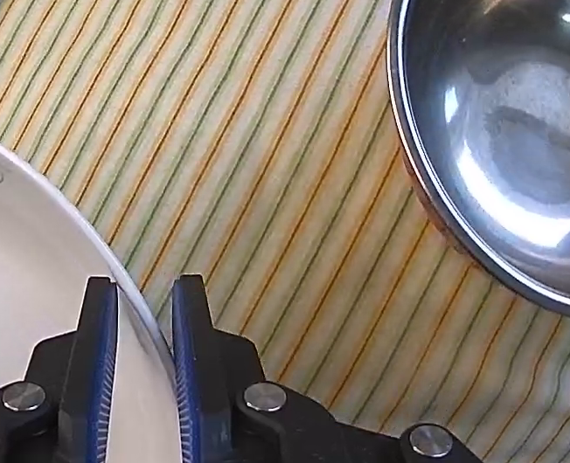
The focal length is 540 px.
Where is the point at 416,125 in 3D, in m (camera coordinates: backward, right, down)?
(-0.115, 0.030, -0.022)

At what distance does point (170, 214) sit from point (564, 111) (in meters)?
0.132

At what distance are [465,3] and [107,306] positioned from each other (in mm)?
119

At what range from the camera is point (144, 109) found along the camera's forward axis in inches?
7.11

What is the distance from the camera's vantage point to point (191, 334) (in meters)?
0.099

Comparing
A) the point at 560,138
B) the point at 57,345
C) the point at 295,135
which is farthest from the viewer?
the point at 295,135

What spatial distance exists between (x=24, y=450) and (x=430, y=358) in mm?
125

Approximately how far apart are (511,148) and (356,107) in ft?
0.174

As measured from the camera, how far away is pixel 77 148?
0.600ft

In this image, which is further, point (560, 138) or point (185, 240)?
point (185, 240)

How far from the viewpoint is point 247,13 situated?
17.9 cm

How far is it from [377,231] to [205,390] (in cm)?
9.7

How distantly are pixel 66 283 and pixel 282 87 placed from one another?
0.307 ft

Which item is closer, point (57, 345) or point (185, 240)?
point (57, 345)

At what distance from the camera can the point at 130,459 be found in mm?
135

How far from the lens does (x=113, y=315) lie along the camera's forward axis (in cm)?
10.5

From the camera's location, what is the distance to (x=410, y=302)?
0.166m

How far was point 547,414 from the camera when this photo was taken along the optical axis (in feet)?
0.510

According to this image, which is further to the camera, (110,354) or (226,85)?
(226,85)

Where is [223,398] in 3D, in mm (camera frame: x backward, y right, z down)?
(-84, -9, 27)

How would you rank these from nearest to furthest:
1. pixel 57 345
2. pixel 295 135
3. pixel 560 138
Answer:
pixel 57 345
pixel 560 138
pixel 295 135

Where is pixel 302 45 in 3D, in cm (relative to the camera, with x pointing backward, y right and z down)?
(-17.6, 0.8, -6.2)

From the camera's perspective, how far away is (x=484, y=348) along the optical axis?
16.1 centimetres
